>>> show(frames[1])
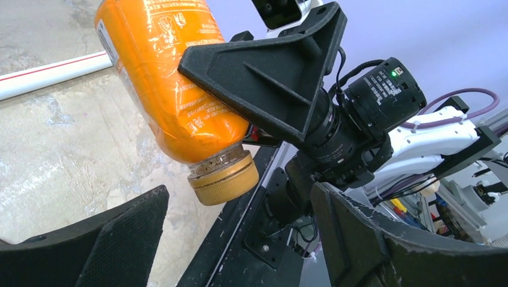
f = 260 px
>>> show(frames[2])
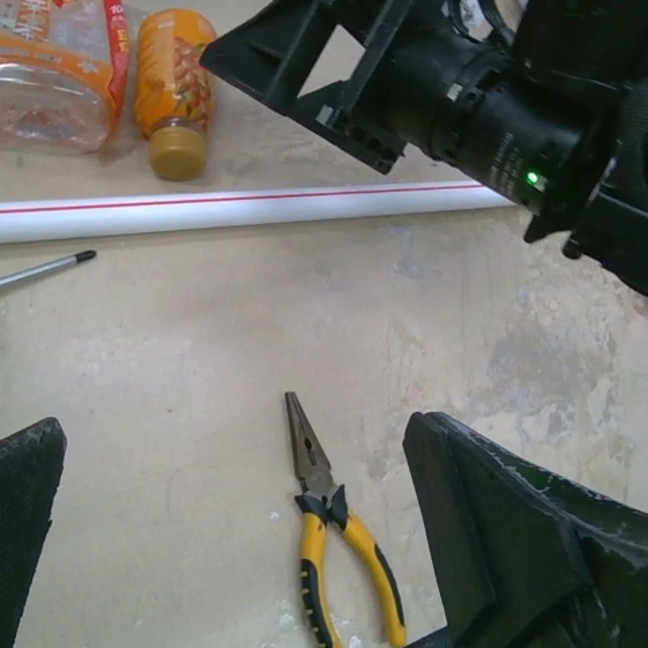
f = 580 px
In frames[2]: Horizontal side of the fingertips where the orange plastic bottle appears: left
